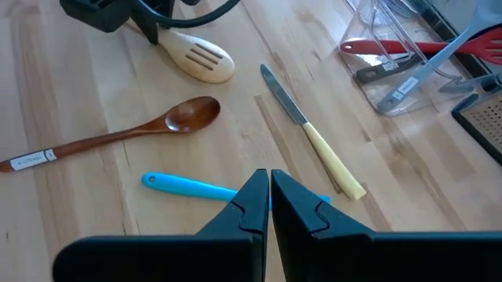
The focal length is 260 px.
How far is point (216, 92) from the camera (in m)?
0.328
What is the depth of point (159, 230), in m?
0.248
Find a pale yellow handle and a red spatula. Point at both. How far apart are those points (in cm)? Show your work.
Pale yellow handle: pixel (353, 189), depth ≈ 29.6 cm
Red spatula: pixel (483, 47), depth ≈ 37.0 cm
Difference across the image ≈ 29.4 cm
Depth difference = 37.0 - 29.6 = 7.4 cm
Total distance = sqrt(difference across the image^2 + depth difference^2) = sqrt(29.4^2 + 7.4^2) = 30.3 cm
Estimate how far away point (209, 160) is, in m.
0.288
